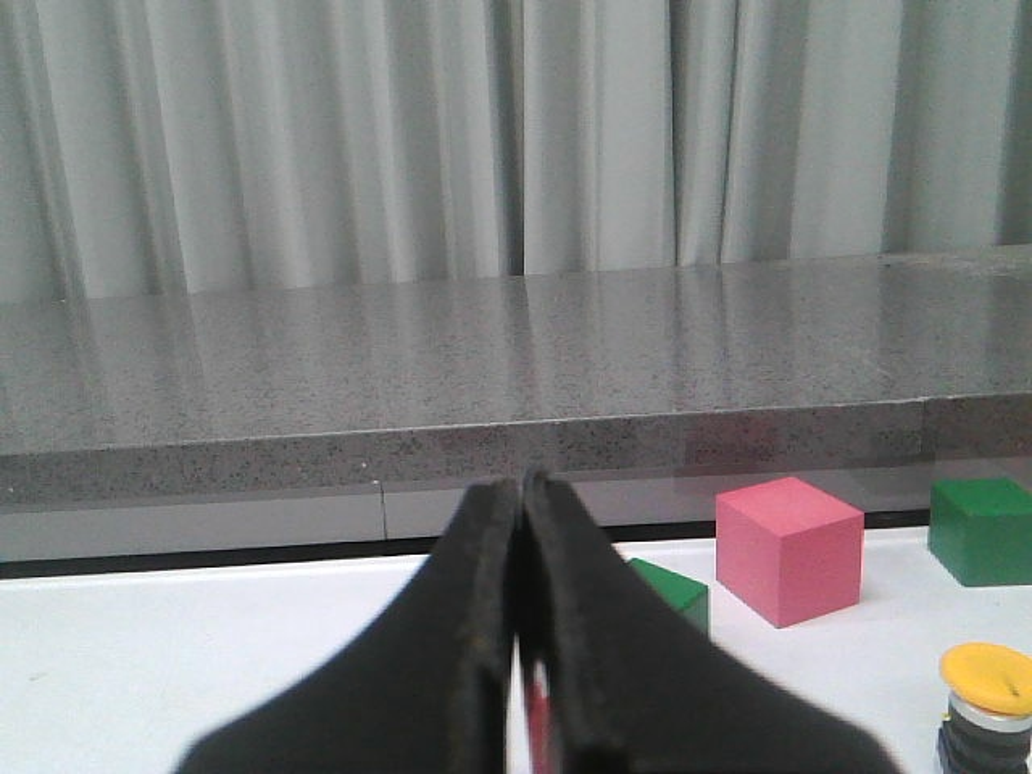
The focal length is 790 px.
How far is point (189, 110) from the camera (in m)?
1.10
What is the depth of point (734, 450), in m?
0.54
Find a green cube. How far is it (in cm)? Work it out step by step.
Location: (979, 532)
Endpoints: (980, 479), (980, 586)
Apparent size = 586 - 479 = 107 px
Actual size ≈ 6.6 cm
Distance from the camera = focal length * actual size / apparent size = 790 * 6.6 / 107 = 48.7 cm
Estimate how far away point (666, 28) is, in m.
1.04
